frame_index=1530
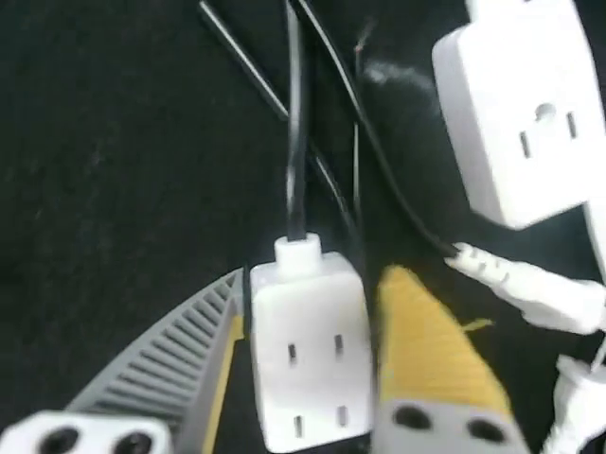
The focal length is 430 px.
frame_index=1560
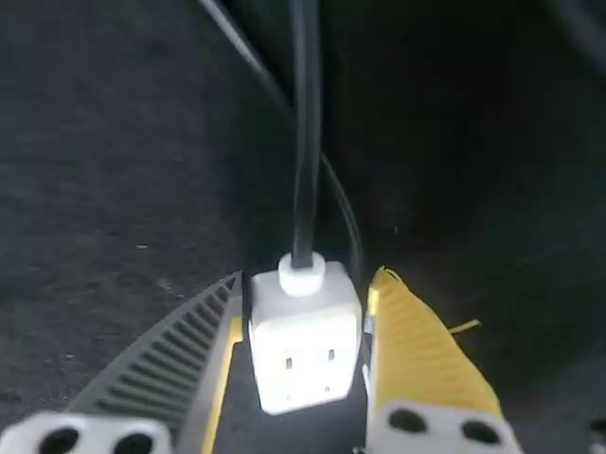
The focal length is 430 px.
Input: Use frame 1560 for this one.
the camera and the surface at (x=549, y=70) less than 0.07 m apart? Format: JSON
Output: {"answer": false}
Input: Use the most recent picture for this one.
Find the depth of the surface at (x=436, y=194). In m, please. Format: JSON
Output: {"answer_m": 0.106}
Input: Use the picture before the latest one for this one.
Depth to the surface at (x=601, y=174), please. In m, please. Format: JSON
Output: {"answer_m": 0.106}
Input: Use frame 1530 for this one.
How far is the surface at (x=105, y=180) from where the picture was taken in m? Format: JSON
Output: {"answer_m": 0.108}
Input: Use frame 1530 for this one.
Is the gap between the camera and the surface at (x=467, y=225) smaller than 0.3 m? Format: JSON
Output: {"answer": true}
